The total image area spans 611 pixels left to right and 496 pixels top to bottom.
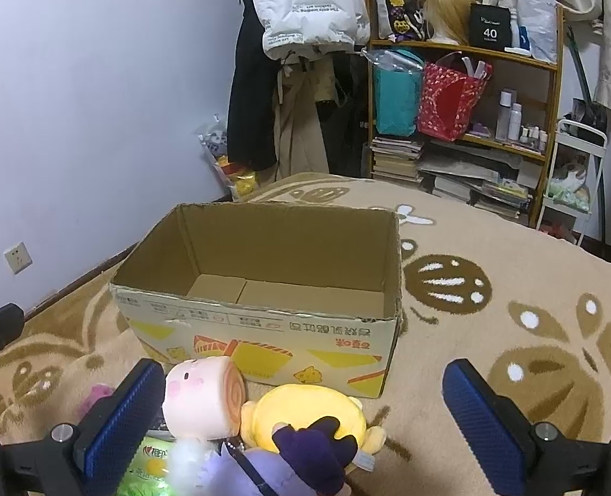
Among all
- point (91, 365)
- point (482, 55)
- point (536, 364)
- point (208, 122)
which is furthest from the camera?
point (208, 122)

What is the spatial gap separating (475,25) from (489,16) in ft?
0.210

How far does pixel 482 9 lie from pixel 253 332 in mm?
1203

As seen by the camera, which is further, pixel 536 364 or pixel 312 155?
pixel 312 155

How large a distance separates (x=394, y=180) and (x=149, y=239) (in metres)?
1.094

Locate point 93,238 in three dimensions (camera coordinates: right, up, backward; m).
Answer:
(-0.804, 0.047, -1.073)

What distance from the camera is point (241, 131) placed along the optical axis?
1190 mm

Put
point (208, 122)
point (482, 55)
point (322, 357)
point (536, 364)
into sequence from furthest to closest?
1. point (208, 122)
2. point (482, 55)
3. point (536, 364)
4. point (322, 357)

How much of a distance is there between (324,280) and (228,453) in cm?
23.6

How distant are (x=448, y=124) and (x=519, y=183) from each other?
37.1cm

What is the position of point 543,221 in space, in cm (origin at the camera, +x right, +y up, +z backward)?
(90.2, 11.5, -101.3)

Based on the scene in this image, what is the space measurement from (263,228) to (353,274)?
0.114 m

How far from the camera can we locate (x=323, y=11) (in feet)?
2.638

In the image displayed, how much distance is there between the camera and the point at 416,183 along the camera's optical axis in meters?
1.213

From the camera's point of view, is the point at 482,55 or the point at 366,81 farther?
the point at 366,81

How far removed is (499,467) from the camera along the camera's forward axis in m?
0.058

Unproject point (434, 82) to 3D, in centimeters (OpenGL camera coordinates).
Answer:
(42.2, 55.2, -93.5)

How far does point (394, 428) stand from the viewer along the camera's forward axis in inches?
9.69

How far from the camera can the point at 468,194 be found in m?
1.137

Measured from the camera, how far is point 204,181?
1405mm

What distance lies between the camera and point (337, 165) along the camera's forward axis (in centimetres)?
132.1

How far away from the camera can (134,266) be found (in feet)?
0.958

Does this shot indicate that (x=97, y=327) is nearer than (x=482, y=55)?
Yes
